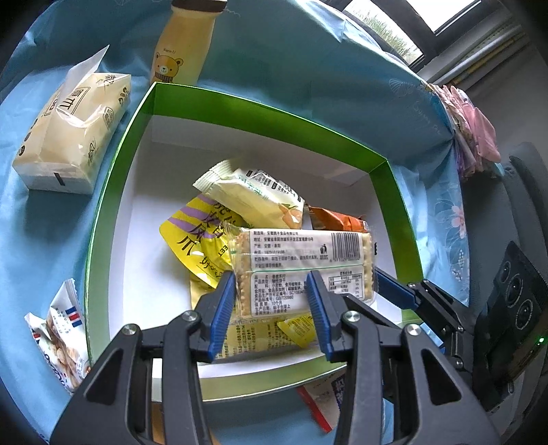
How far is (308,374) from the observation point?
9.5 centimetres

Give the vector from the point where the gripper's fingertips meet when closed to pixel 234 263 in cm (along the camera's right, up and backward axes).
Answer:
(-2.3, 1.2, 1.3)

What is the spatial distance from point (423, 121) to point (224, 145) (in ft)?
1.694

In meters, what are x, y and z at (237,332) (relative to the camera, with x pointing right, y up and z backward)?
(-0.028, -0.079, -0.136)

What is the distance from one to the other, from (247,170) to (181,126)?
0.077 metres

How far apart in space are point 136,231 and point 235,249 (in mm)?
89

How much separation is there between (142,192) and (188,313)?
125mm

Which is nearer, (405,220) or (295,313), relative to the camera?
(295,313)

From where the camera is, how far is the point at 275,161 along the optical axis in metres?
0.226

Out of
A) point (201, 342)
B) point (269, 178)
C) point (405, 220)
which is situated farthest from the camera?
point (405, 220)

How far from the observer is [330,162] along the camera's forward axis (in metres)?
0.237

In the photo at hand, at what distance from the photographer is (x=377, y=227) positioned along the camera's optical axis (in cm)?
24.3

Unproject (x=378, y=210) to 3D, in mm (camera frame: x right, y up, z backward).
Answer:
(131, 17, -243)

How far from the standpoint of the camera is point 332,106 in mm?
327

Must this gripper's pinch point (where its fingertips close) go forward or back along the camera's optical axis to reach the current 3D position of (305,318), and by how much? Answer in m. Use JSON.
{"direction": "forward", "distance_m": 0.026}

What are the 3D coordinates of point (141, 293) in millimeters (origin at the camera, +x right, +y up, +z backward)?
(-98, -51, -124)

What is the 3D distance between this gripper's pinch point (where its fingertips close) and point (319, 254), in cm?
3.2

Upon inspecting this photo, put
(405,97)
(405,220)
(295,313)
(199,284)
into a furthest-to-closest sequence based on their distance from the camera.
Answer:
(405,97) → (405,220) → (199,284) → (295,313)

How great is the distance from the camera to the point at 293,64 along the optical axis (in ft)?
0.904

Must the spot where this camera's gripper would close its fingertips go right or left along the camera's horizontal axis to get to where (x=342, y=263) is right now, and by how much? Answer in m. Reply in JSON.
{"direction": "right", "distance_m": 0.046}

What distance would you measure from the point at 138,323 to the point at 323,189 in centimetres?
24.1

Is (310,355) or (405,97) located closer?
(310,355)

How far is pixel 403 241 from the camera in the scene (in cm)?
20.6

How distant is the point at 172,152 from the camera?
0.178 metres

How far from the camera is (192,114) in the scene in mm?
152

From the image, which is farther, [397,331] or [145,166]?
[145,166]

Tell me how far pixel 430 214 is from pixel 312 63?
457 millimetres
